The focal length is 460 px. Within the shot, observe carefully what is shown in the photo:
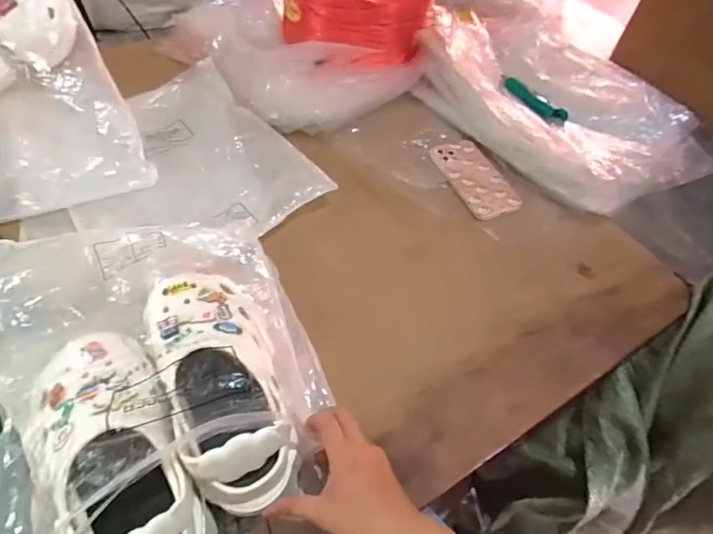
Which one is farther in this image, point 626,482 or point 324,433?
point 626,482

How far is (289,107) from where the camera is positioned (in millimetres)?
734

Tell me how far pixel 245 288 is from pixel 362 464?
248mm

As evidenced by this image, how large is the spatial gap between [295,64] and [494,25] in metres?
0.45

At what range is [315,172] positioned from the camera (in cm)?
65.9

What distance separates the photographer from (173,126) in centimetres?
72.9

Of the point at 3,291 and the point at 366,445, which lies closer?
the point at 366,445

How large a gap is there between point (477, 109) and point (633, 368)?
17.39 inches

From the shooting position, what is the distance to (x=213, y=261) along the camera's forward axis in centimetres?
54.8

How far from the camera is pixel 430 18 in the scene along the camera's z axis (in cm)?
81.1

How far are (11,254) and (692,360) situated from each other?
78.6 centimetres

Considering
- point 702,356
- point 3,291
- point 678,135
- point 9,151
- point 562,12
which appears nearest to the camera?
point 3,291

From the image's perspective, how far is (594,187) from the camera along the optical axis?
64.4 centimetres

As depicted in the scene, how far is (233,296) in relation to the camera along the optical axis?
20.05 inches

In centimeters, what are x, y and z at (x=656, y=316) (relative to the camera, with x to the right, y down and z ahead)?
(38.7, 6.4, 58.9)

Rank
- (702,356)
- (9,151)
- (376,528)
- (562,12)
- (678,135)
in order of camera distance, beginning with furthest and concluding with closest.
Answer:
(562,12)
(678,135)
(9,151)
(702,356)
(376,528)

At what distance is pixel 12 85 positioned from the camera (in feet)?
2.14

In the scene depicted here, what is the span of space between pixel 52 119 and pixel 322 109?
394mm

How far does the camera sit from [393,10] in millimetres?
827

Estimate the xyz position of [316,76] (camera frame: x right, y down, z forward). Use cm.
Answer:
(-6.2, -29.7, 71.3)

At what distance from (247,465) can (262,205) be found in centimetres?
36.3

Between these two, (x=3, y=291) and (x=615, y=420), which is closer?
(x=3, y=291)

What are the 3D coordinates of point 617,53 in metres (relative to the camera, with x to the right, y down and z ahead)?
(1.042, -0.851, 1.822)
